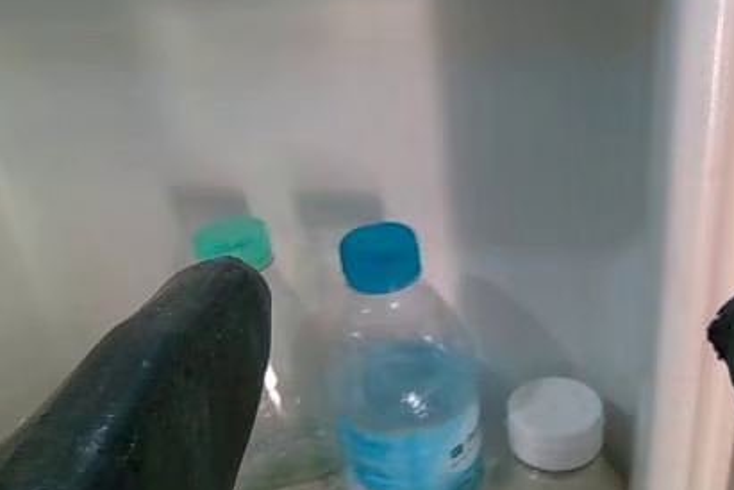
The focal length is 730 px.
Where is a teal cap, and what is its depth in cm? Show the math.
Pixel: (238, 236)
Edge pixels: (195, 243), (270, 243)
Span in the image = 270 − 195 = 75 px
True span ≈ 2.9 cm
Distance = focal length × true span / span in the image = 730 × 2.9 / 75 = 28.2 cm
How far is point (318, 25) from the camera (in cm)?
26.5
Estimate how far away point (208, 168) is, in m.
0.309
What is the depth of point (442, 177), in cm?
28.0
